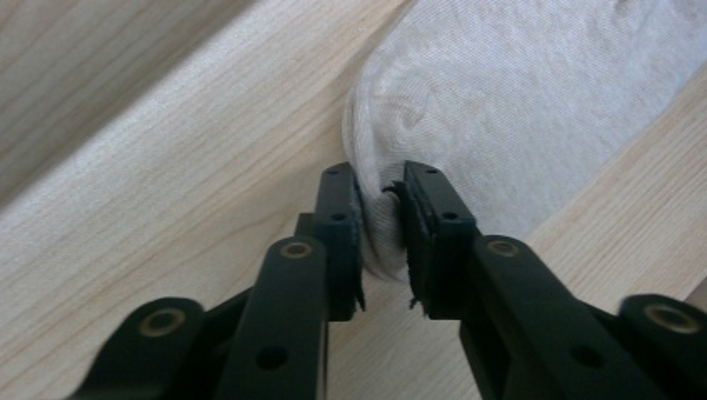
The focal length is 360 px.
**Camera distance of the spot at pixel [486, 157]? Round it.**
10 cm

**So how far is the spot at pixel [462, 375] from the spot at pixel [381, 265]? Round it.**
5 cm

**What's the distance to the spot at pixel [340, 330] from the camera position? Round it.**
11 cm

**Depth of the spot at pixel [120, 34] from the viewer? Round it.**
10 cm

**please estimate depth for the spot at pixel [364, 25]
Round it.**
11 cm

